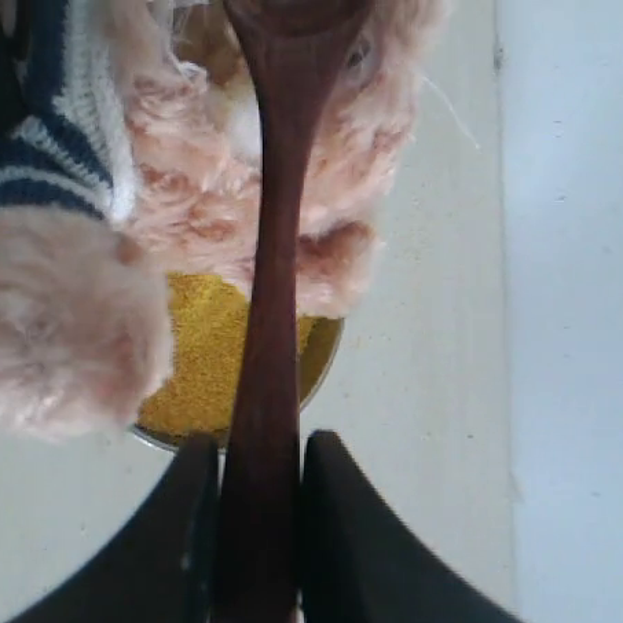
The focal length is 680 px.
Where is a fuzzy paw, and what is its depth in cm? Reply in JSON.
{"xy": [39, 329], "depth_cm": 10.9}
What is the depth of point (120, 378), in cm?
11.5
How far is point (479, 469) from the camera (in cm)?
50.6
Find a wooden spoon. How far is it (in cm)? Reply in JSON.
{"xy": [296, 41], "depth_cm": 12.7}
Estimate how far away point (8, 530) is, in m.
0.301
